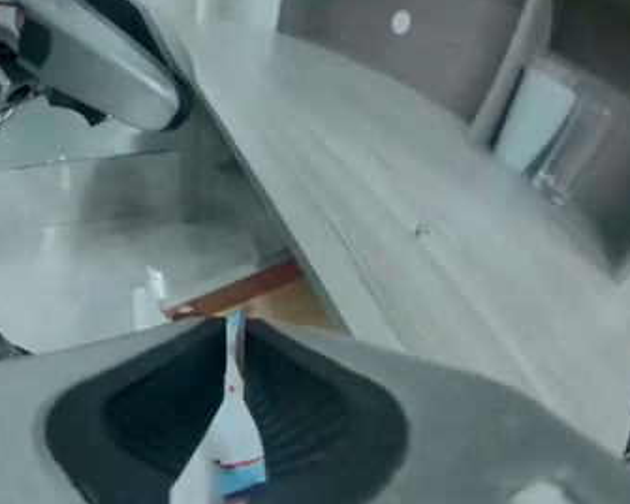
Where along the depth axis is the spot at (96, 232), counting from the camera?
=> approximately 85.4 centimetres
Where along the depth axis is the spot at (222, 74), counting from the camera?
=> approximately 32.8 centimetres
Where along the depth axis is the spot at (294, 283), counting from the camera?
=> approximately 31.6 centimetres
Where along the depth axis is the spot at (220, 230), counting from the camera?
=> approximately 106.1 centimetres
